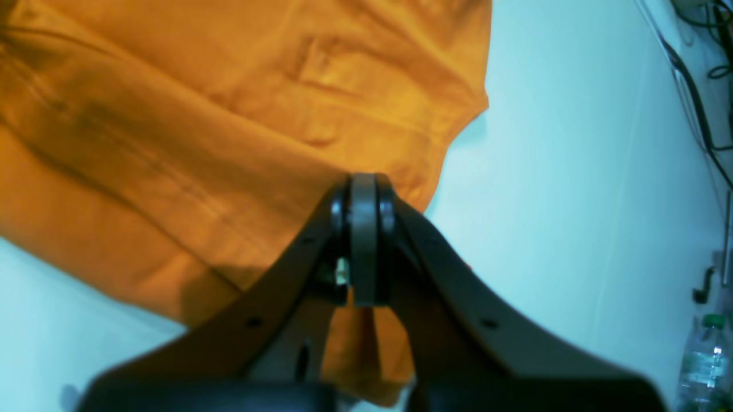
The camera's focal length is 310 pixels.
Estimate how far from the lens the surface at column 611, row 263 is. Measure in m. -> Around 0.367 m.
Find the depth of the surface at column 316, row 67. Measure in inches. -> Roughly 7.3 in from the viewpoint.
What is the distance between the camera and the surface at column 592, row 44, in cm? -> Roughly 35.2 cm.
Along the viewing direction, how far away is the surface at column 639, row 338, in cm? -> The depth is 39.7 cm.
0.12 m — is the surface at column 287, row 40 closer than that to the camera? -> No.
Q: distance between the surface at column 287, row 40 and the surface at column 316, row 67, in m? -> Looks like 0.021 m.
